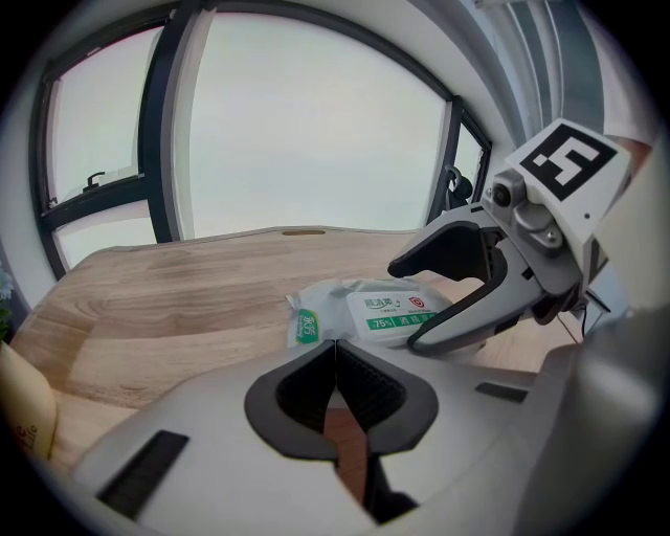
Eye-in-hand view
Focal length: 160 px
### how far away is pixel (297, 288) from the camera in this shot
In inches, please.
~8.4 in.

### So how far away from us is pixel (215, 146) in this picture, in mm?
~451 mm.

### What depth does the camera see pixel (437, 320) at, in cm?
~9.3 cm.

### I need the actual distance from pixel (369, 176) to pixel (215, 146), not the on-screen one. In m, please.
~0.766 m.

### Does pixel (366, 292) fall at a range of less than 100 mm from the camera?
No.

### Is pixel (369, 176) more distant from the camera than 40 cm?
Yes.

